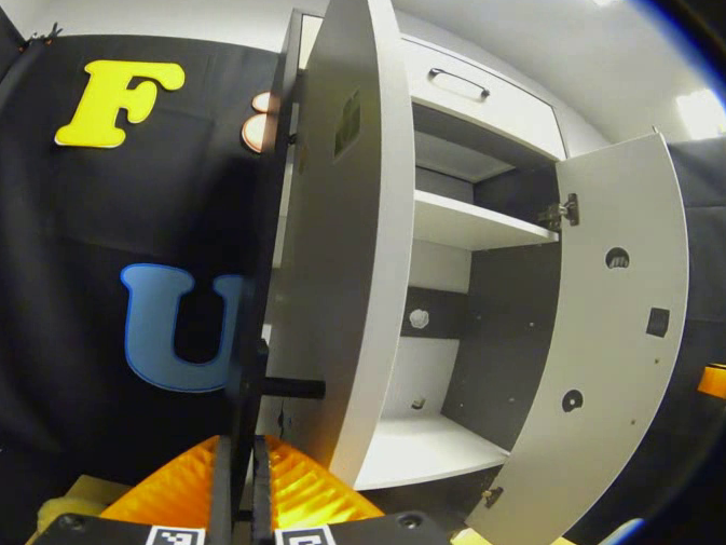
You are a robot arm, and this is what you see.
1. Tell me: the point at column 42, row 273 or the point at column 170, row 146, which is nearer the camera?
The point at column 42, row 273, it seems.
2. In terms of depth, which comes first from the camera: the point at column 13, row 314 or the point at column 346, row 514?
The point at column 346, row 514 is closer to the camera.
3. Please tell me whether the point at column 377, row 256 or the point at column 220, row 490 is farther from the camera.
The point at column 377, row 256 sits farther back.
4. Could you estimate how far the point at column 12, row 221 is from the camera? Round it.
Approximately 23 cm.
